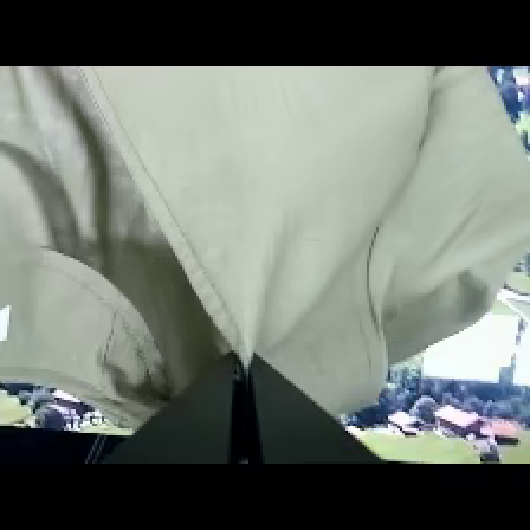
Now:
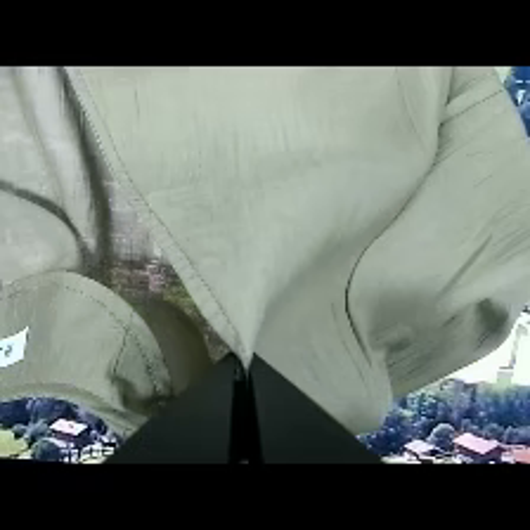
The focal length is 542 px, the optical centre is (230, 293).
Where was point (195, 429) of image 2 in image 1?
on the gripper
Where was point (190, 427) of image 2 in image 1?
on the gripper
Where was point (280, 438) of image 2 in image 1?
on the gripper
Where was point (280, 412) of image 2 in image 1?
on the gripper
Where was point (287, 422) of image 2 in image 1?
on the gripper
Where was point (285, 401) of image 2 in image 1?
on the gripper
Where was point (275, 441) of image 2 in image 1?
on the gripper
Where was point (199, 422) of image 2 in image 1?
on the gripper
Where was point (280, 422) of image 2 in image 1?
on the gripper
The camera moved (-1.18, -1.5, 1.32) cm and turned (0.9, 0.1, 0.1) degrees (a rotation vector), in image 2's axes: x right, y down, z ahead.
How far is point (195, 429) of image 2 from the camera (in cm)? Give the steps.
Same point in image 1: it moves with the camera, so can't triangulate
Depth ≈ 13.6 cm
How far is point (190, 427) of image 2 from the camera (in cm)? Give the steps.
Same point in image 1: it moves with the camera, so can't triangulate
Depth ≈ 13.7 cm
